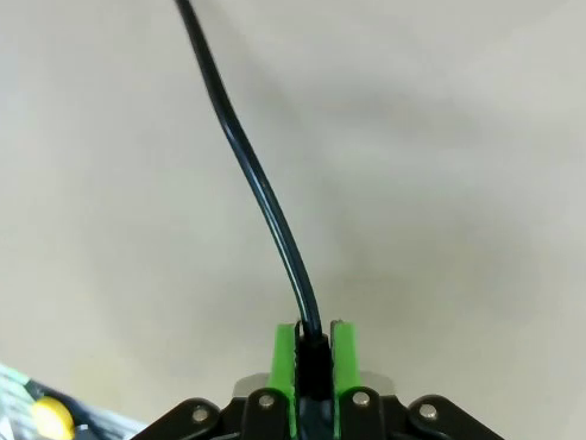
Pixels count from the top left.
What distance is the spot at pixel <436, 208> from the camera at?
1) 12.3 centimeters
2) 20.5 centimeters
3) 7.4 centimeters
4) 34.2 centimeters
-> 2
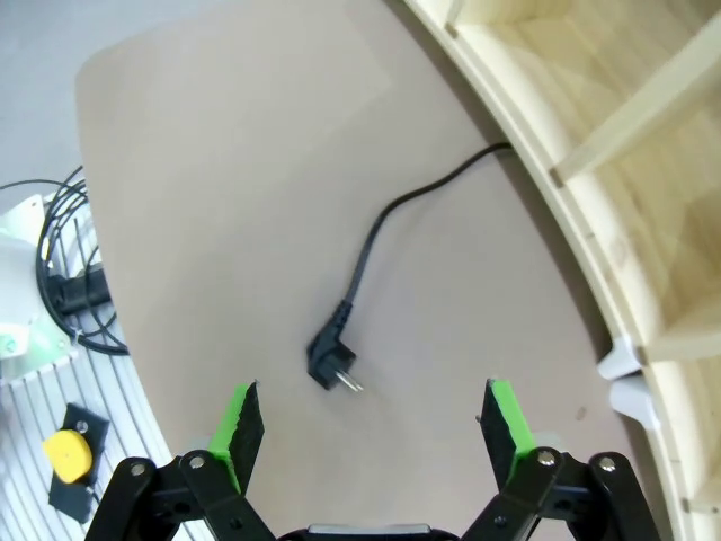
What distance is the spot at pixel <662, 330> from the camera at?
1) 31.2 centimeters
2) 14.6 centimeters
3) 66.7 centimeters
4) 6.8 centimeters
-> 1
